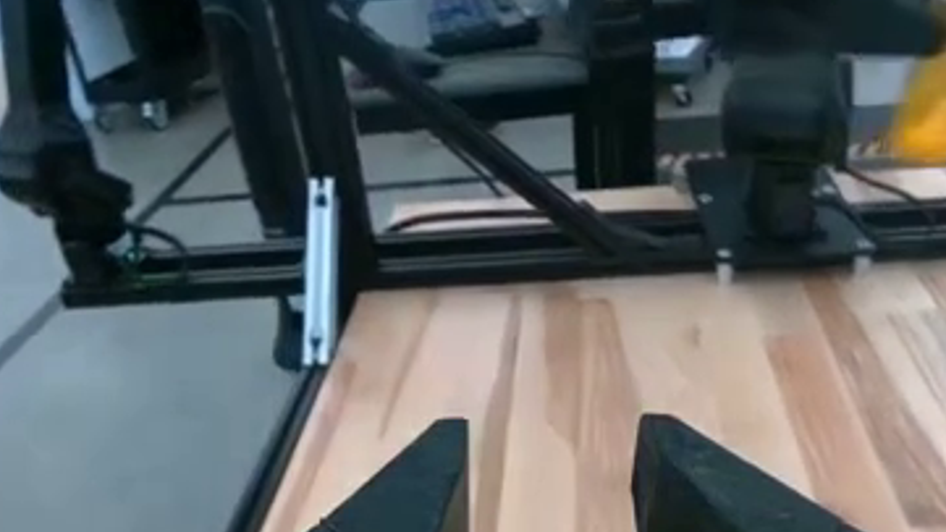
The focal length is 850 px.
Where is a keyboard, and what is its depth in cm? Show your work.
Location: (478, 19)
Edge pixels: (427, 21), (520, 5)
Apparent size = sqrt((520 - 427)^2 + (21 - 5)^2) = 94 px
Actual size: about 13.5 cm
Depth = focal length * actual size / apparent size = 850 * 13.5 / 94 = 122.1 cm
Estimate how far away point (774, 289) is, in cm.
66.9
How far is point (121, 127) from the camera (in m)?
4.150
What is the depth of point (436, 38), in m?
1.165
